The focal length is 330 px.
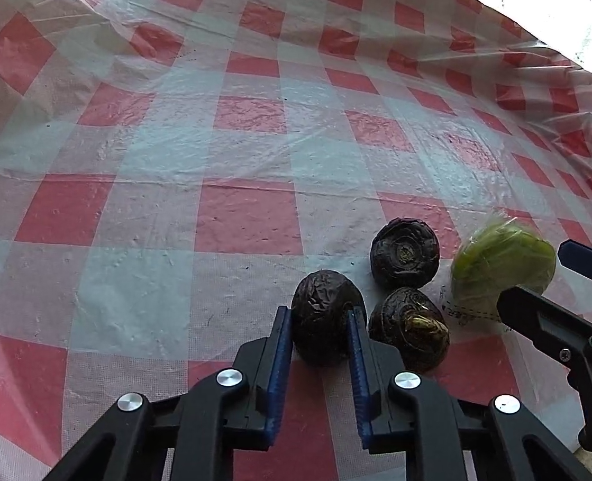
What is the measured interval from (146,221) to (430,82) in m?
0.45

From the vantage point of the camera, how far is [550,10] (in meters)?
0.45

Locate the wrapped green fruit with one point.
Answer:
[502,275]

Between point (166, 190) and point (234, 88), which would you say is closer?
point (166, 190)

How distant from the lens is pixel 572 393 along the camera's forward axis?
5.43 inches

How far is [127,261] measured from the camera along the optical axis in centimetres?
14.6

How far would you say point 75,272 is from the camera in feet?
0.44

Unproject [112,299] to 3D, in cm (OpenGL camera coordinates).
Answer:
(-8.5, -2.7, -13.2)

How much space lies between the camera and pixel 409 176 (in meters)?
0.24

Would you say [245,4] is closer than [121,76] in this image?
No

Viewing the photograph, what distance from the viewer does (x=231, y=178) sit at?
19.6 centimetres

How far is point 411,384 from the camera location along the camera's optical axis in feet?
0.24

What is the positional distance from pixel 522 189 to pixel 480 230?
201 millimetres

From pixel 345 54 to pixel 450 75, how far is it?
0.648 ft

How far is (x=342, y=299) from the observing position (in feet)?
0.39

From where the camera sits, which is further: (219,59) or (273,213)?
(219,59)

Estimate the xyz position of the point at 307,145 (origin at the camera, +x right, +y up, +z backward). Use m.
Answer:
(0.008, 0.069, -0.233)

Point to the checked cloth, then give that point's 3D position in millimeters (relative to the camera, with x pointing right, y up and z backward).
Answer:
(161, 151), at (-91, 59, -199)

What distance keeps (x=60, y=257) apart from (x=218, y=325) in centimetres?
9.3
